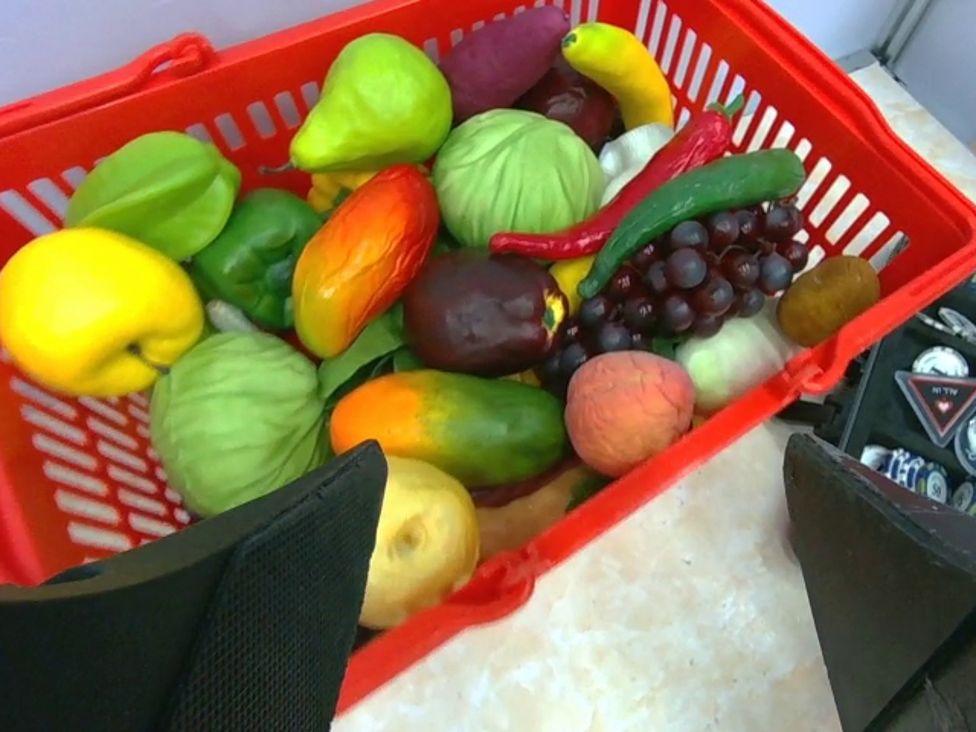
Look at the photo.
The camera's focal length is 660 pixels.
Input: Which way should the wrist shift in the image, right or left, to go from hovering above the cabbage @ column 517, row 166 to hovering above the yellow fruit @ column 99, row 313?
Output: Left.
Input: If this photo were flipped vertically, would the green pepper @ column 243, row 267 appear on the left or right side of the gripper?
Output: Left.
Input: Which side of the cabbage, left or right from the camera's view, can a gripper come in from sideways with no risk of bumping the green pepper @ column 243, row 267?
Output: Right.
